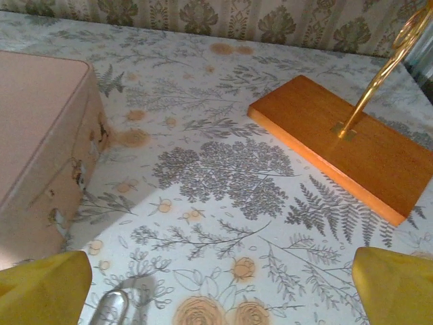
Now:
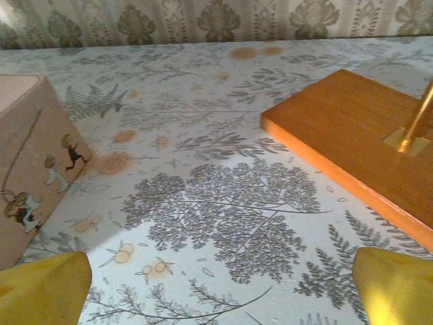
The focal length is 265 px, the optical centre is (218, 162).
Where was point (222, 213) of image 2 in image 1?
[231, 176]
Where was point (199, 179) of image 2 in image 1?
[208, 152]
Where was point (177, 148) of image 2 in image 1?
[185, 128]
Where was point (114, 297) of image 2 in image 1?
[166, 234]
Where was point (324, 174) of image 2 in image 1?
[294, 151]
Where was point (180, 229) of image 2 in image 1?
[203, 188]
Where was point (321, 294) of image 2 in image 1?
[300, 222]
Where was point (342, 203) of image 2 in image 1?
[306, 170]
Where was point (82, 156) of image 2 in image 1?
[106, 131]
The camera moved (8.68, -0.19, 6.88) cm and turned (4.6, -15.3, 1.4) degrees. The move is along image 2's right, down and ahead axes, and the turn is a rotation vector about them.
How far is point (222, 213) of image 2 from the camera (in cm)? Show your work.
Same point in image 1: (231, 176)
Lens distortion: small
Without the rotation = (231, 176) rotated by (-4.6, 15.3, -1.4) degrees = (306, 198)
Parallax in x = 306 − 222 = 84 px
Pixels from centre = 306 − 218 = 88 px
Depth = (focal length × move right − pixels from centre × move ahead) ÷ parallax = (265 × 8.68 − 88 × 6.88) ÷ 84 = (2300.2 − 605.44) ÷ 84 = 1694.76 ÷ 84 = 20.2 cm
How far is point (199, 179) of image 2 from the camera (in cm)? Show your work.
Same point in image 1: (208, 152)
Lens distortion: small
Without the rotation = (208, 152) rotated by (-4.6, 15.3, -1.4) degrees = (280, 173)
Parallax in x = 280 − 199 = 81 px
Pixels from centre = 280 − 218 = 62 px
Depth = (focal length × move right − pixels from centre × move ahead) ÷ parallax = (265 × 8.68 − 62 × 6.88) ÷ 81 = (2300.2 − 426.56) ÷ 81 = 1873.64 ÷ 81 = 23.1 cm
